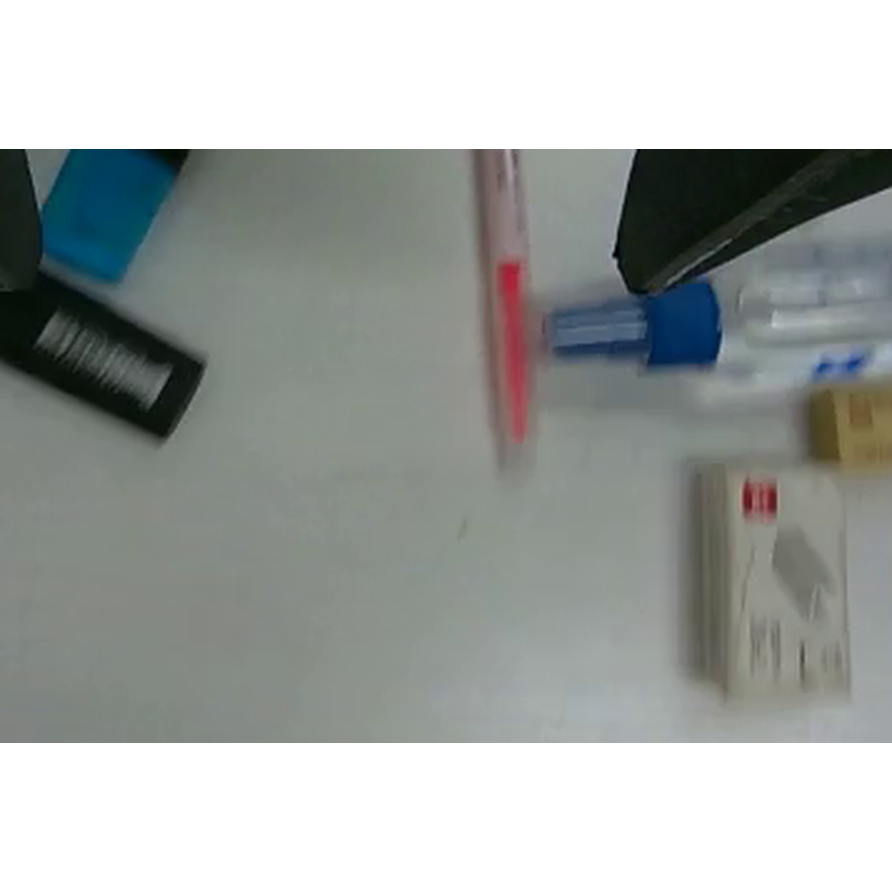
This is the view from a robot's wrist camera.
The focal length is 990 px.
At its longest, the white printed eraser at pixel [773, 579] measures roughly 0.057 metres.
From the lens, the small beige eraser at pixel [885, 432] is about 0.240 metres away.
